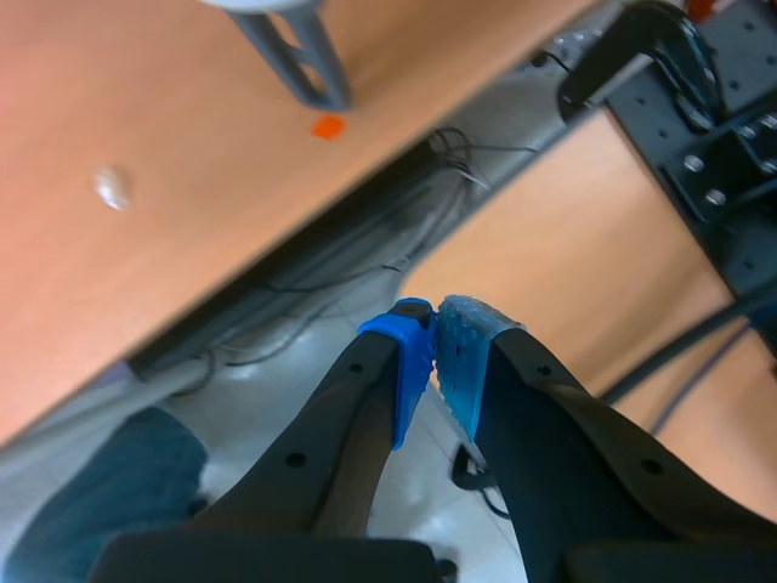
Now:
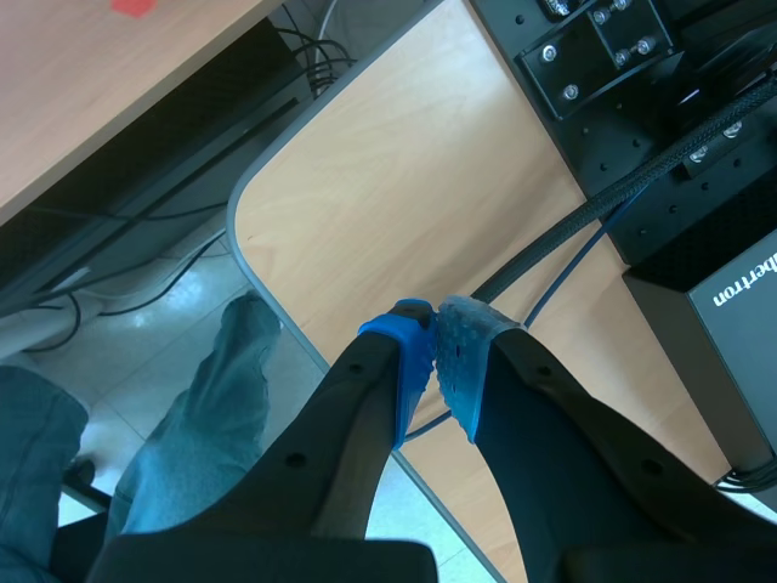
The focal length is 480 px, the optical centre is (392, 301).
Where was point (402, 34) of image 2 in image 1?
[552, 147]
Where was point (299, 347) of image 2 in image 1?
hidden
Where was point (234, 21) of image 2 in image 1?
[406, 139]
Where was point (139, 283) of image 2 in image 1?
[262, 338]
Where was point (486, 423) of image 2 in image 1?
on the gripper
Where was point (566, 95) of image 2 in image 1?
[710, 199]
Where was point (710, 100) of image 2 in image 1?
out of view
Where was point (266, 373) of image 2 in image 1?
hidden
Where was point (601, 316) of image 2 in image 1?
[747, 410]
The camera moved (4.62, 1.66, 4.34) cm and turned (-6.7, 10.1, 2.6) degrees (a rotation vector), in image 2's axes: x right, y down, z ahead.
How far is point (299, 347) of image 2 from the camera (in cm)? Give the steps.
Match in image 1: hidden, so can't triangulate
Depth ≈ 107.4 cm
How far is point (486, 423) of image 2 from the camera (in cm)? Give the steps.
Match in image 1: it moves with the camera, so can't triangulate
Depth ≈ 10.7 cm
